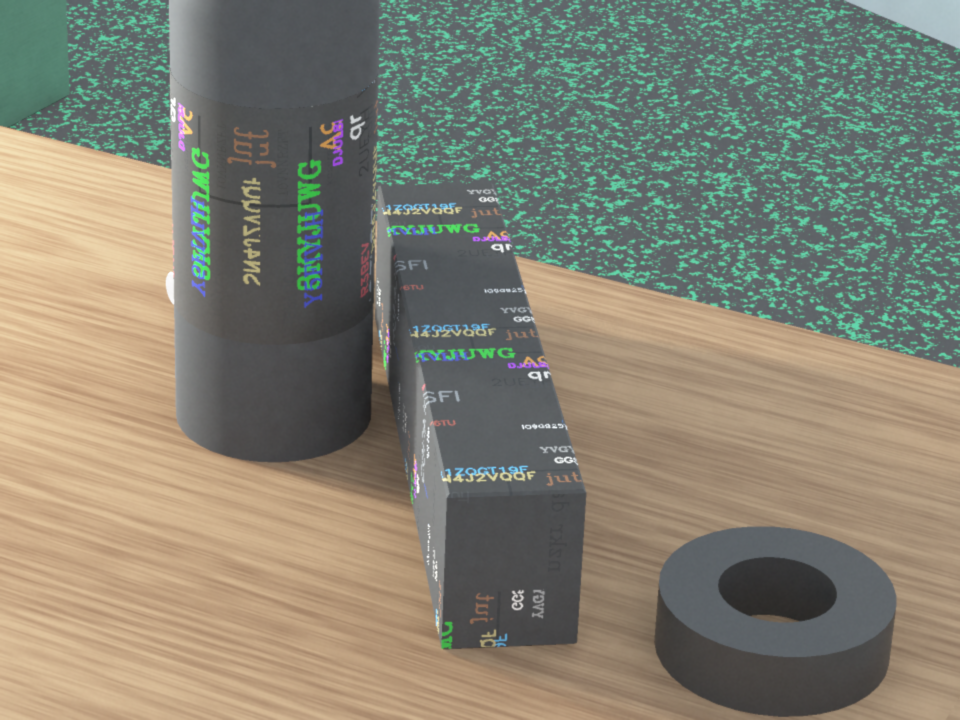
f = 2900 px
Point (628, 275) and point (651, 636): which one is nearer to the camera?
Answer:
Point (651, 636).
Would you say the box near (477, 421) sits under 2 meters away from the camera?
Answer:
Yep.
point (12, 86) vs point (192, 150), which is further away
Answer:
Point (12, 86).
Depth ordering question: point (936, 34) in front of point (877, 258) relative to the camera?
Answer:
Nope.
